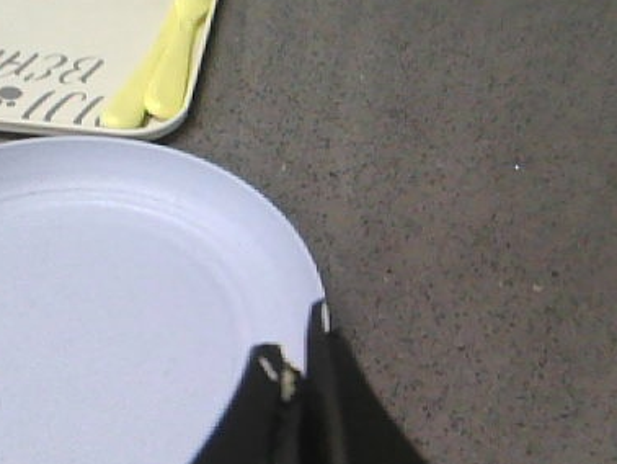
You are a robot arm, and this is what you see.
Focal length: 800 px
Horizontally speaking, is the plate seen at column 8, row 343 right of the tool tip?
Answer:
No.
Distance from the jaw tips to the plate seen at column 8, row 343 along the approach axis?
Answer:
202 millimeters.
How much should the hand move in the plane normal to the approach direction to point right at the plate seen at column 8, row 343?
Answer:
123 millimeters to the left / 116 millimeters down.
